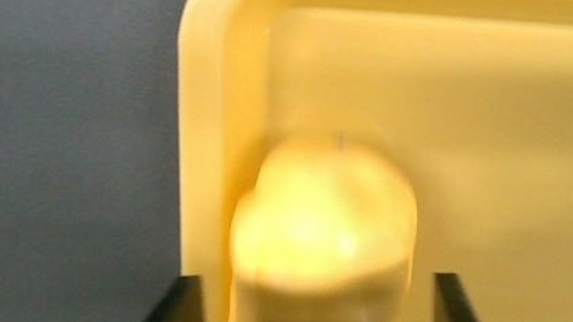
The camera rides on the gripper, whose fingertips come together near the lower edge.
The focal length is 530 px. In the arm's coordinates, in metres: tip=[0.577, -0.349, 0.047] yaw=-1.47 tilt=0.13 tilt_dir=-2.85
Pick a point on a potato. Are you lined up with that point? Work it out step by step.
Potato: at (322, 257)
Spot straight below the gripper: (318, 318)
Gap right in the picture: about 0.002 m
Gap up in the picture: about 0.021 m
Picture right, in the arm's axes = (cos(yaw), sin(yaw)) = (cos(-1.47), sin(-1.47)) = (0.101, -0.995)
Picture up, in the arm's axes = (-sin(yaw), cos(yaw)) = (0.995, 0.101)
Move = gap right * picture right + gap up * picture up = 0.002 * (0.101, -0.995) + 0.021 * (0.995, 0.101) = (0.021, 0.000) m
Goal = tip + move = (0.577, -0.349) + (0.021, 0.000) = (0.598, -0.349) m
Distance to move = sqrt(0.021^2 + 0.000^2) = 0.021 m
Lined up (within 0.02 m)? 0.021 >= 0.02, so no
